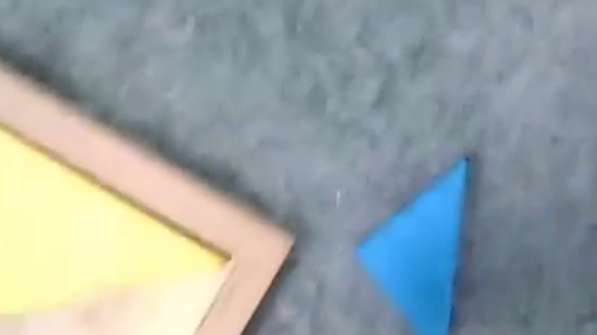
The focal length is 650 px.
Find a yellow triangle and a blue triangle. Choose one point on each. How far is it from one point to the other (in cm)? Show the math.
Yellow triangle: at (13, 232), depth ~ 14.9 cm
Blue triangle: at (409, 253), depth ~ 15.7 cm
Offset in the image plane ~ 9.1 cm
Depth offset = 15.7 - 14.9 = 0.8 cm
Total distance = sqrt(offset in the image plane**2 + depth offset**2) = sqrt(9.1**2 + 0.8**2) = 9.1 cm
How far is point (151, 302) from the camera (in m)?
0.161
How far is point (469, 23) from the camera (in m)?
0.157
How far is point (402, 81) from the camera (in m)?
0.159
